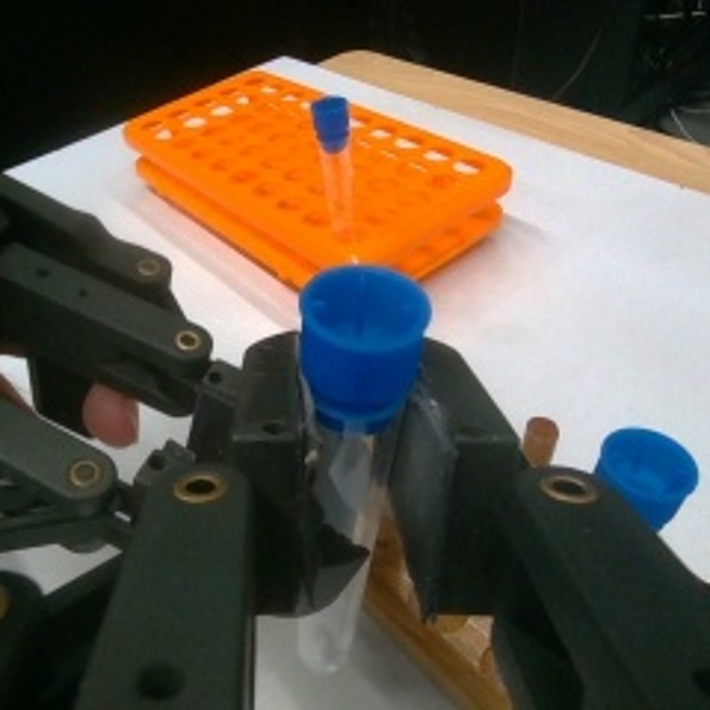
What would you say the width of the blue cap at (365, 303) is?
13 mm
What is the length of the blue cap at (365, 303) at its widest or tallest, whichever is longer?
19 mm
